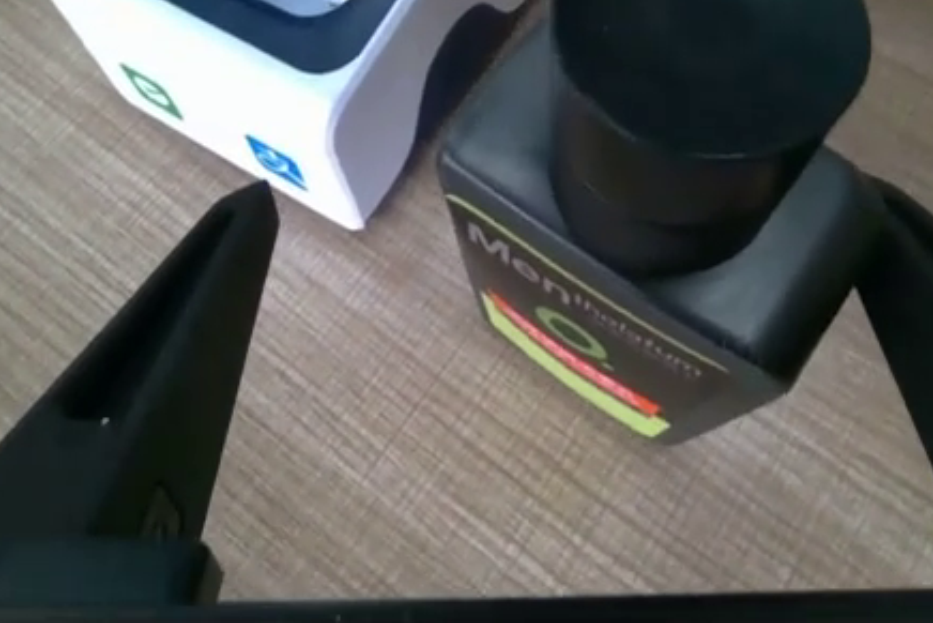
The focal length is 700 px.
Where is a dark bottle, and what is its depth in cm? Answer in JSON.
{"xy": [668, 223], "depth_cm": 7.6}
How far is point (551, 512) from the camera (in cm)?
17.6
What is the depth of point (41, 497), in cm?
6.6
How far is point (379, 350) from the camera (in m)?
0.19
